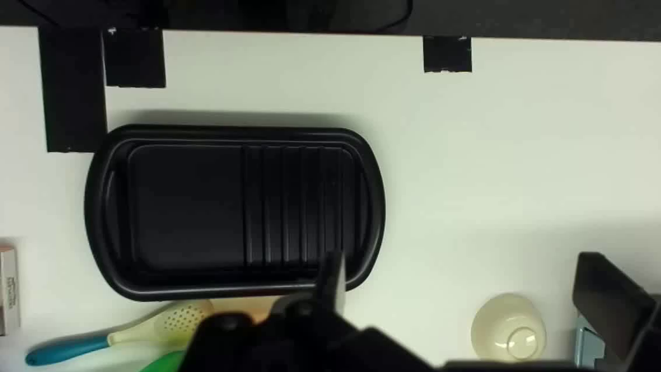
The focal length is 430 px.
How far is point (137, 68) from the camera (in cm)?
37.9
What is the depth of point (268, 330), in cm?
11.4
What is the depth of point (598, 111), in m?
0.456
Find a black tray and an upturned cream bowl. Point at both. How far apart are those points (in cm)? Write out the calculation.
Black tray: pixel (380, 204), depth: about 40.3 cm
Upturned cream bowl: pixel (507, 327), depth: about 44.0 cm
Offset across the image: about 18.2 cm
Depth offset = 44.0 - 40.3 = 3.7 cm
Distance = sqrt(offset across the image^2 + depth offset^2) = sqrt(18.2^2 + 3.7^2) = 18.6 cm
